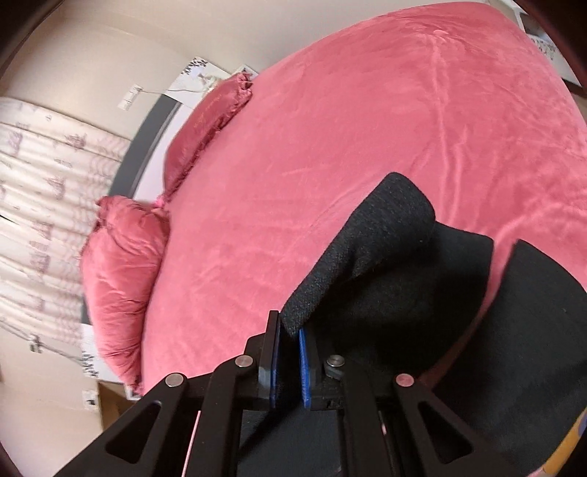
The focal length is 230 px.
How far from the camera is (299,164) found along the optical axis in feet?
1.260

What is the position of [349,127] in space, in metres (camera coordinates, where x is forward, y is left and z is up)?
(0.324, -0.102, 0.212)

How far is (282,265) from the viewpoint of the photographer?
1.124 feet

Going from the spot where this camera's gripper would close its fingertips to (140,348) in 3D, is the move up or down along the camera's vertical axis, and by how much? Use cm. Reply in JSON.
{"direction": "down", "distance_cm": 41.5}

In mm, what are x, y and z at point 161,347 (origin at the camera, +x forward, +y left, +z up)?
(645, 436, -317)

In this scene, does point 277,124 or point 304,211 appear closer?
point 304,211

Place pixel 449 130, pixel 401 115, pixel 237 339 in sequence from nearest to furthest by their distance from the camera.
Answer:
pixel 449 130 → pixel 401 115 → pixel 237 339

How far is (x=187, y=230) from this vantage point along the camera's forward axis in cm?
71.1

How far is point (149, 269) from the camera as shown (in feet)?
2.721

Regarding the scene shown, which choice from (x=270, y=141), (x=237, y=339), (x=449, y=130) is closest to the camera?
(x=449, y=130)

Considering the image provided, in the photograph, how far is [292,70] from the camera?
56.1 centimetres

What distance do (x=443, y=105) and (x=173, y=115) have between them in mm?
1856

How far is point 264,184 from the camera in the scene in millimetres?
444

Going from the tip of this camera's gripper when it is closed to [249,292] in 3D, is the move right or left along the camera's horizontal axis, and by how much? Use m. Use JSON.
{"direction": "left", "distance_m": 0.068}

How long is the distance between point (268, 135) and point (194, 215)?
369 mm

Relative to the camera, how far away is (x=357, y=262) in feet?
0.400

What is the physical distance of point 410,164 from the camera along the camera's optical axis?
238 mm

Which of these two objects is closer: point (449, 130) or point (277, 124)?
point (449, 130)

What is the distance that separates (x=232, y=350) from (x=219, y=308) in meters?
0.099

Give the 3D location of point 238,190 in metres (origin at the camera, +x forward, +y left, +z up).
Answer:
(0.518, 0.119, 0.155)

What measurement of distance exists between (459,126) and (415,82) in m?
0.132

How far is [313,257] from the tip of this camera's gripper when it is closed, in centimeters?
18.4

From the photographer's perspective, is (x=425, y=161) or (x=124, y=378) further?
(x=124, y=378)

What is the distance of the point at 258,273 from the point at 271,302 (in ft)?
0.206

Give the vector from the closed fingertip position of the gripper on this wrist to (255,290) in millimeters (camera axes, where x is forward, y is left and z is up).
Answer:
(242, 55, -22)

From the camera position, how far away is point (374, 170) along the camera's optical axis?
27.4 cm

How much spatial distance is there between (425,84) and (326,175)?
24.3 centimetres
